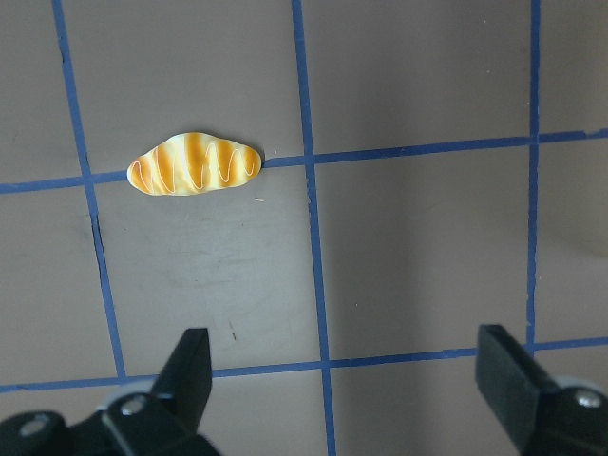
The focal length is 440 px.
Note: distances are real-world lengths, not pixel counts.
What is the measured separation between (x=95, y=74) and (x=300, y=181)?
0.784ft

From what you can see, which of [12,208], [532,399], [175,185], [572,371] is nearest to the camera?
[532,399]

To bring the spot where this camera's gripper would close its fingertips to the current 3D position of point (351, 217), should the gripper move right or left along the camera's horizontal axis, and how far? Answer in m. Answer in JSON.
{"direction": "right", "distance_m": 0.032}

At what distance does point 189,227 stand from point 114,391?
0.225 metres

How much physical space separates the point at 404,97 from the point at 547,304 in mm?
289

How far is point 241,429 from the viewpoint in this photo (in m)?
0.544

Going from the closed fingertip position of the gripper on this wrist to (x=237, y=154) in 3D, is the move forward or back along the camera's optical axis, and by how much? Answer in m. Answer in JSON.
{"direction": "forward", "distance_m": 0.296}

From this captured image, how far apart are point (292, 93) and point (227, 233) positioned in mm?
166

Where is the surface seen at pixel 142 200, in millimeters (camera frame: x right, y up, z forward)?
(-184, 28, 485)

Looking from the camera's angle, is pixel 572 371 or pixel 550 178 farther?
pixel 572 371

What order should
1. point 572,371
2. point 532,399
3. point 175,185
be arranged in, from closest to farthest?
1. point 532,399
2. point 175,185
3. point 572,371

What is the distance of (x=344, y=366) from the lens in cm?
52.7

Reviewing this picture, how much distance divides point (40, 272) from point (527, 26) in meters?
0.587

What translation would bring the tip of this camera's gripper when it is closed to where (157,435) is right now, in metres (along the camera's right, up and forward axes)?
(-0.042, -0.003, -0.071)

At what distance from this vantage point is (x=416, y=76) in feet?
1.510

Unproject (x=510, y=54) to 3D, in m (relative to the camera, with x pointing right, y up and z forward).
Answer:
(0.204, 0.177, 0.456)

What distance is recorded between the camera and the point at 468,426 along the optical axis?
1.783 feet

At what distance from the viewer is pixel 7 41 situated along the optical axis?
451 mm

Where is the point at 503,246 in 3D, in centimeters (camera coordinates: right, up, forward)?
(21.5, -2.2, 49.8)

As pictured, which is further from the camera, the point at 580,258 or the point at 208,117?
the point at 580,258

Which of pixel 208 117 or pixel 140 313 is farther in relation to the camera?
pixel 140 313

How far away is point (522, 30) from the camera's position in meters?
0.451

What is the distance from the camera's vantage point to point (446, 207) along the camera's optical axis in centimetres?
48.9

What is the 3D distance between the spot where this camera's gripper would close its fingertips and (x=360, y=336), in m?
0.374

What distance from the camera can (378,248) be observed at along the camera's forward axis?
49.8 centimetres

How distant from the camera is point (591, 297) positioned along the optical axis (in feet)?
1.673

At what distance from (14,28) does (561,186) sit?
597 millimetres
